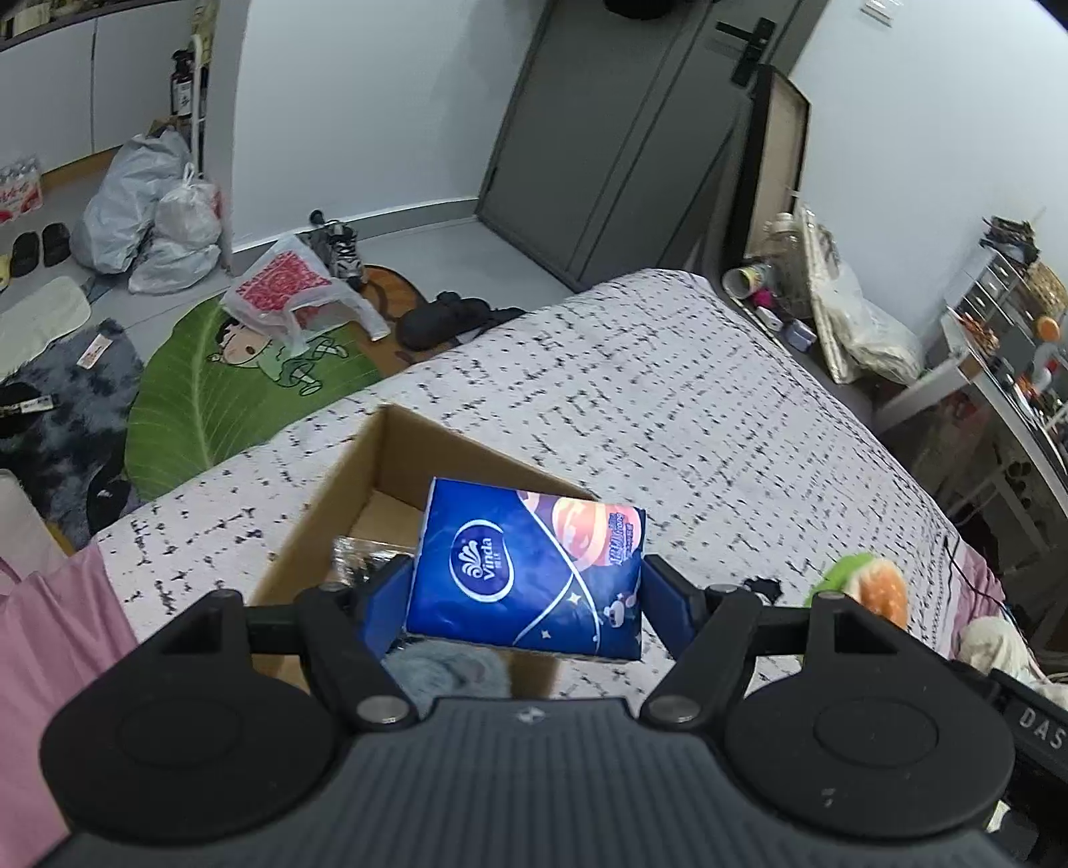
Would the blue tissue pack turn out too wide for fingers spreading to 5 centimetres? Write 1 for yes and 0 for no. 1
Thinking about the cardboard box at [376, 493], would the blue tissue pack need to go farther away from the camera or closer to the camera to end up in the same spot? farther
